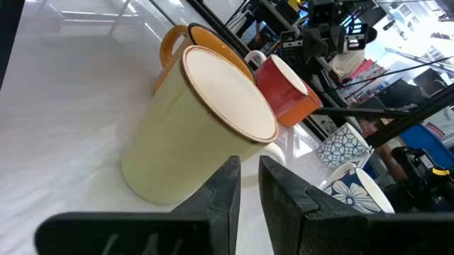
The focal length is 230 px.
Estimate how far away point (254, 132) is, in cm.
15.8
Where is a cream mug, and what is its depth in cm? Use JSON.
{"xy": [208, 122], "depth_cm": 14.3}
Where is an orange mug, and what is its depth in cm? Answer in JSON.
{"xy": [201, 36], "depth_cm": 30.6}
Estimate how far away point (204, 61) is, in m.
0.178
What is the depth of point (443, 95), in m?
0.643
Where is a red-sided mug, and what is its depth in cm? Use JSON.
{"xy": [281, 86], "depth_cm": 36.1}
